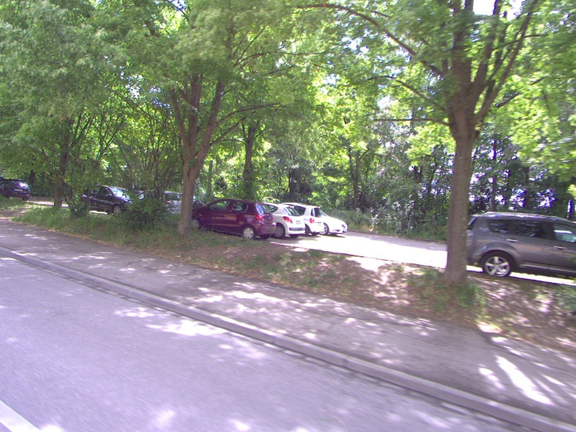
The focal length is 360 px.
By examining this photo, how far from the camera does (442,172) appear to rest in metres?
27.7

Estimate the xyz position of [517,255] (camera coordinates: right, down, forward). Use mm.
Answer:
(5742, 956, 9161)

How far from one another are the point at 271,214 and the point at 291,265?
4484 millimetres

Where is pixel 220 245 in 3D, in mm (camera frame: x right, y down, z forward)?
(-2161, 926, 11311)

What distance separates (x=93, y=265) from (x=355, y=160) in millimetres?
24720

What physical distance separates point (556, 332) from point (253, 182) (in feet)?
53.0

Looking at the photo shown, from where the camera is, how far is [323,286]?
26.7ft

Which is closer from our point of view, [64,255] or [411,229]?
[64,255]

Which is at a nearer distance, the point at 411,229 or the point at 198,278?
the point at 198,278

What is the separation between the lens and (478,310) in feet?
22.8

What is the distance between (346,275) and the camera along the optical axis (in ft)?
28.8

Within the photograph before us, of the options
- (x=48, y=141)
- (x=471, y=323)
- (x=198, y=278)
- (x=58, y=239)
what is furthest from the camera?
(x=58, y=239)

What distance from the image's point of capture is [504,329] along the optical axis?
20.4 ft

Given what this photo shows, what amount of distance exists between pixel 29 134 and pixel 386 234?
2257 centimetres

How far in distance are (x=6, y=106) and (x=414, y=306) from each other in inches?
512

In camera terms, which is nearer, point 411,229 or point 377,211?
point 411,229

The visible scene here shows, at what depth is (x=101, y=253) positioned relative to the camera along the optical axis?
9.36 m

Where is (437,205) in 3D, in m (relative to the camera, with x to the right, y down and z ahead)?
(12.41, -0.79, 30.17)

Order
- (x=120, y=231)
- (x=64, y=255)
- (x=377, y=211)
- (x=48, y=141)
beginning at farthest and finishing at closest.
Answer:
(x=377, y=211) > (x=120, y=231) > (x=48, y=141) > (x=64, y=255)

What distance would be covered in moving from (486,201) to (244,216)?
25.6 metres

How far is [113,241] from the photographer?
1123cm

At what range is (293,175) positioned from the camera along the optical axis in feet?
142

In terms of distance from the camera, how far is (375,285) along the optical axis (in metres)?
8.19
